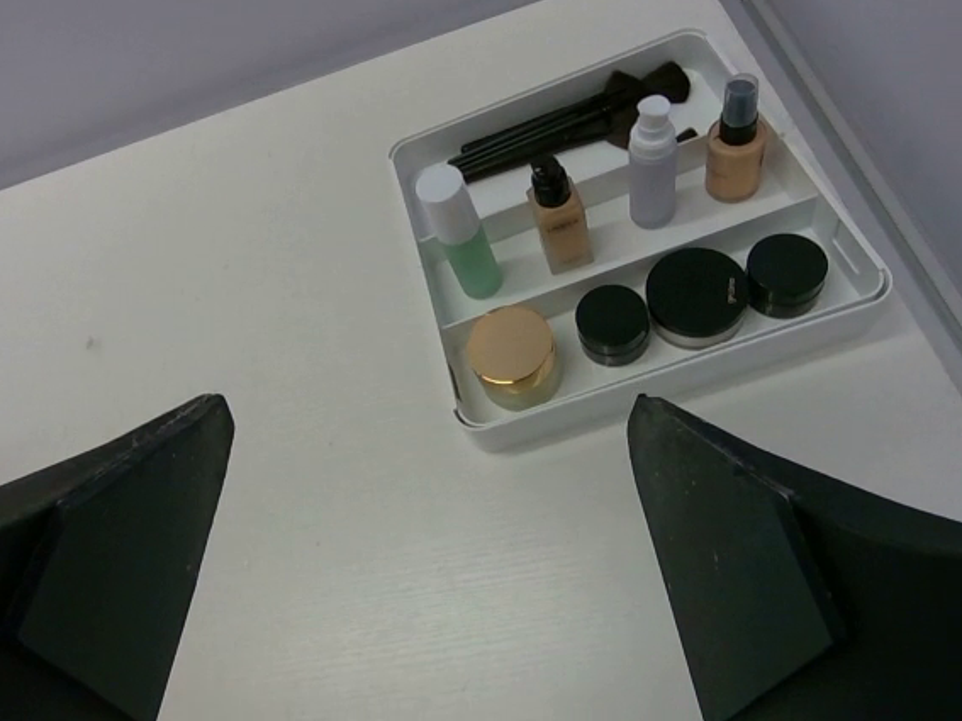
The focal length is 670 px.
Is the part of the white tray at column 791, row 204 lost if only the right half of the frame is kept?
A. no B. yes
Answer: A
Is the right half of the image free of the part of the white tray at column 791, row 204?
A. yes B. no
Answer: B
